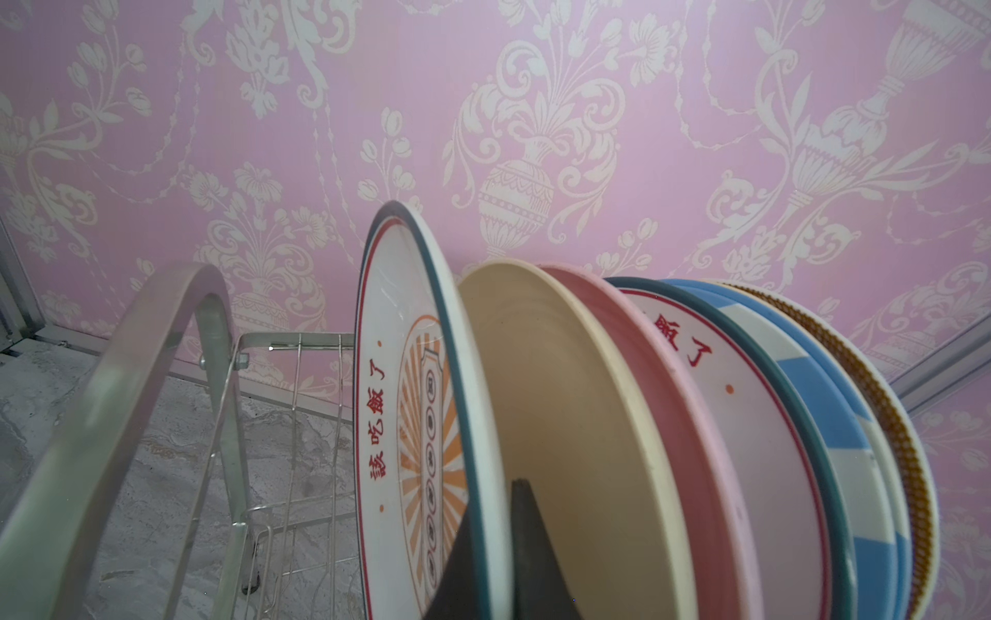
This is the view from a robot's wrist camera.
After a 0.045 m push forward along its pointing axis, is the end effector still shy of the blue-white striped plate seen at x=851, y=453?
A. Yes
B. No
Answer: B. No
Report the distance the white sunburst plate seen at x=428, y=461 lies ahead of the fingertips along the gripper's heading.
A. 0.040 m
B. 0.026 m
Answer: A. 0.040 m
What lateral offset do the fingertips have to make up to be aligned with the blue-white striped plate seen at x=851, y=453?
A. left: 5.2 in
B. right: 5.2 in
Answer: B. right: 5.2 in
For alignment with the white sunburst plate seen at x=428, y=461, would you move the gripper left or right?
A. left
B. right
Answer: A. left
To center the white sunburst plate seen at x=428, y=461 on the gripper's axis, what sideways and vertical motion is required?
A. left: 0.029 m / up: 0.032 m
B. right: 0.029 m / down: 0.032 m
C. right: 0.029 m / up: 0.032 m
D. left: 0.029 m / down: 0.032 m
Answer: D. left: 0.029 m / down: 0.032 m
